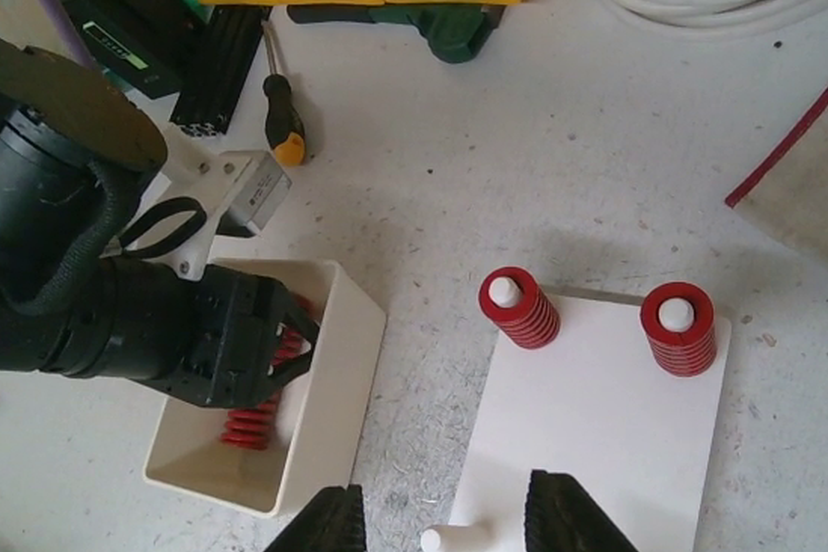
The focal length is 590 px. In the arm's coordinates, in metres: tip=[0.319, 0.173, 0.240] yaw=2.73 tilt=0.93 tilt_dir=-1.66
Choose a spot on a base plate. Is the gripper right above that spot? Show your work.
Base plate: pixel (601, 414)
Spot straight below the gripper: (618, 535)
Error right in the image ~ -0.001 m
Error up in the image ~ 0.059 m
Image right, in the arm's axes = (cos(yaw), sin(yaw)) = (cos(2.73), sin(2.73)) = (-0.916, 0.400)
Image up, in the arm's axes = (-sin(yaw), cos(yaw)) = (-0.400, -0.916)
Move = error right * image right + error up * image up = -0.001 * (-0.916, 0.400) + 0.059 * (-0.400, -0.916) = (-0.023, -0.054) m
New position = tip + move = (0.319, 0.173) + (-0.023, -0.054) = (0.296, 0.119) m
Distance to move = sqrt((-0.023)**2 + (-0.054)**2) = 0.059 m
Lined up (within 0.02 m)? 0.059 >= 0.02, so no
